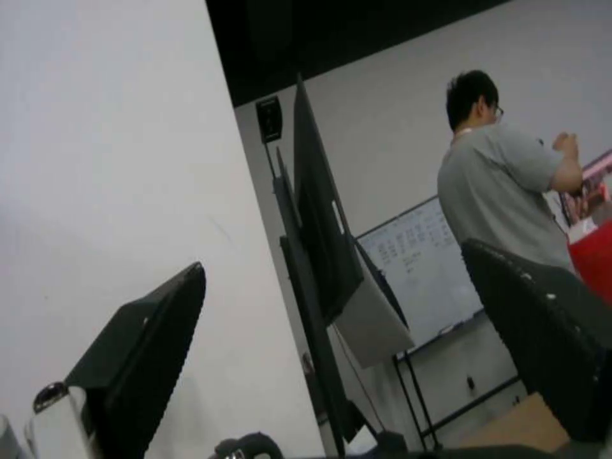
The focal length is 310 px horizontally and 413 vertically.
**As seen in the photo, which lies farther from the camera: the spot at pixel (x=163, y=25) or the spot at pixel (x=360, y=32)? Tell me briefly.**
It's the spot at pixel (x=360, y=32).

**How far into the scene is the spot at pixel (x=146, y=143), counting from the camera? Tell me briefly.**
Looks like 1.01 m.

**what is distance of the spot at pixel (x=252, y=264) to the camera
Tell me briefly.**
0.92 m or so.

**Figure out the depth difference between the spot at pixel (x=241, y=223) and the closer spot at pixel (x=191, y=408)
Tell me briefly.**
Roughly 0.14 m.

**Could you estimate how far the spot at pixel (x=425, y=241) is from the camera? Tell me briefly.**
3.05 m or so.

